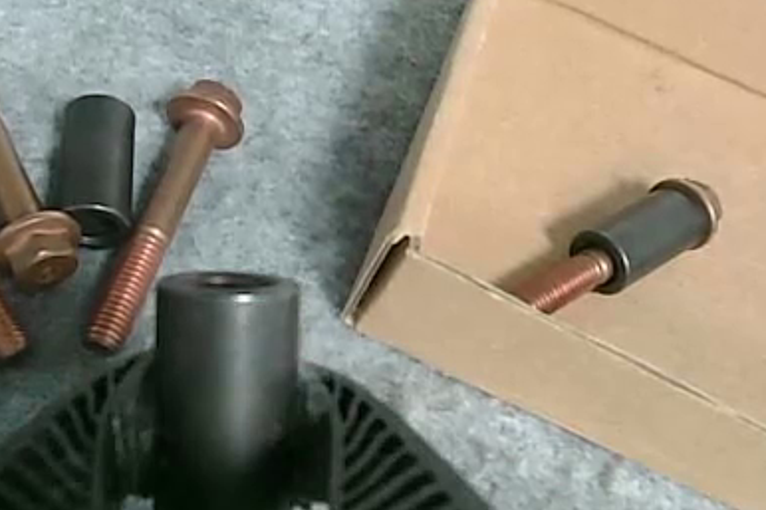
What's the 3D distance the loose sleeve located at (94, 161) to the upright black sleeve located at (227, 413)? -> 10 cm
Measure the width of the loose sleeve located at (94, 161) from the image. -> 2 cm
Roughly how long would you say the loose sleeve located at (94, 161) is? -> 4 cm
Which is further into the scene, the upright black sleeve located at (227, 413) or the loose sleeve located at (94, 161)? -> the loose sleeve
